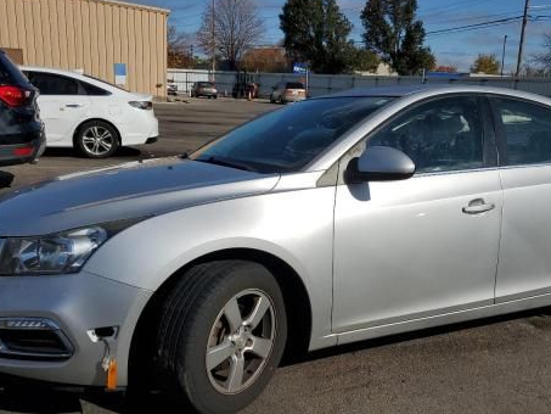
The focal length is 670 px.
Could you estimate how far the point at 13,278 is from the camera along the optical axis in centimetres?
288

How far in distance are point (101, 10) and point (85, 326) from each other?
30.9 metres

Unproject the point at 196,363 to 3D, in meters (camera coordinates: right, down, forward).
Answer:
(-0.34, 0.68, 2.90)

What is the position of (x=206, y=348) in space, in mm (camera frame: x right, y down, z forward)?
(-304, 622, 2927)

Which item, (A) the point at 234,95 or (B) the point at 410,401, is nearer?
(B) the point at 410,401

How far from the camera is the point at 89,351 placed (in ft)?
9.20

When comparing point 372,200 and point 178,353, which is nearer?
point 178,353

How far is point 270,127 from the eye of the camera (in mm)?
4228

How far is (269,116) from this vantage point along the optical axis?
4.52 meters

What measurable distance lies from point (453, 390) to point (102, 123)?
9.80 metres

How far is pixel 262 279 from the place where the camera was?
10.1ft

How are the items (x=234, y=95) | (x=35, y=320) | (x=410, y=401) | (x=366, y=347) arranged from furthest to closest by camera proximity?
(x=234, y=95), (x=366, y=347), (x=410, y=401), (x=35, y=320)

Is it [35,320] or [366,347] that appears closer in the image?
[35,320]

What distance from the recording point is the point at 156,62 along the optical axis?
34.5m

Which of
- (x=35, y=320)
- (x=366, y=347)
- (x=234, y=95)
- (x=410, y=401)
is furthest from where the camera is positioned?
(x=234, y=95)

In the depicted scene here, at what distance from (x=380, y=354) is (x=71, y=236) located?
1.96m

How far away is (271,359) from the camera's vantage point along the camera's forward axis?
3.24 meters

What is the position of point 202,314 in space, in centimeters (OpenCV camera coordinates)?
(-31, 46, 289)

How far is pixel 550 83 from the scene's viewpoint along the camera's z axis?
3590 cm

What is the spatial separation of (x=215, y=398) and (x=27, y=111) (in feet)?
20.5

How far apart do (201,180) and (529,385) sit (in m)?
2.07

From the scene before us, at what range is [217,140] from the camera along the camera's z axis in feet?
14.6

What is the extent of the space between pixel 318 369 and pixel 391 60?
7490cm
